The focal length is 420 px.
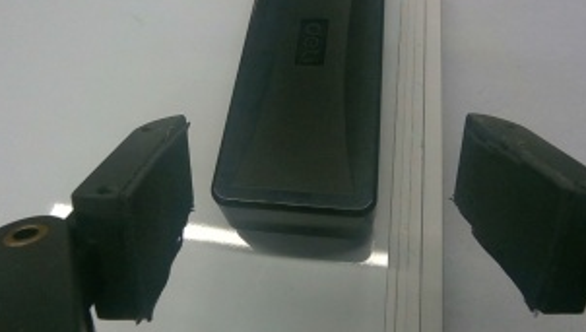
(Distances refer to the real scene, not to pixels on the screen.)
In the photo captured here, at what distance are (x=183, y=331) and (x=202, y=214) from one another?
0.135 ft

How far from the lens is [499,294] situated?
0.462 feet

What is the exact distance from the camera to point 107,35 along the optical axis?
20.4 centimetres

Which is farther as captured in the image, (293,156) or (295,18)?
(295,18)

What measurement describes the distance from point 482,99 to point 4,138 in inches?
8.22

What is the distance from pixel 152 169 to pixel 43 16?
7.55 inches

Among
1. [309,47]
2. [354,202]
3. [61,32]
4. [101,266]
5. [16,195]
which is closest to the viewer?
[101,266]

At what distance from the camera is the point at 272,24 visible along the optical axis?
154 millimetres

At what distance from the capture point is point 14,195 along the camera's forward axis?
0.175 metres

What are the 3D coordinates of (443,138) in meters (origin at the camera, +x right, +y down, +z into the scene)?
(0.060, -0.011, 0.167)

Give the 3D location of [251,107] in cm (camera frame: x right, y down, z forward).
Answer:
(-1.4, -1.9, 13.9)

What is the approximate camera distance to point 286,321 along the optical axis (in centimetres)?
14.2

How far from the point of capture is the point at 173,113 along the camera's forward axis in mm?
184

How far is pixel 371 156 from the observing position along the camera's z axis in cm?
12.7

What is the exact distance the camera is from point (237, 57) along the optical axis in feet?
0.628

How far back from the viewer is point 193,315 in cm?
14.7

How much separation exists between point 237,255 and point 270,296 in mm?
19

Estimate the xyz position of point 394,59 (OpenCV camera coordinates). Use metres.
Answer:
(0.043, -0.045, 0.175)

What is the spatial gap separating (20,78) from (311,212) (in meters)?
0.167

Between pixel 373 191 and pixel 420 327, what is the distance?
46 millimetres

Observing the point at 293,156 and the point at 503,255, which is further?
the point at 293,156

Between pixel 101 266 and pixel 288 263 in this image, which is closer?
pixel 101 266

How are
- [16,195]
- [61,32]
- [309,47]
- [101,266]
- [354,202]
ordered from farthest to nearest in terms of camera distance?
[61,32] > [16,195] > [309,47] > [354,202] > [101,266]
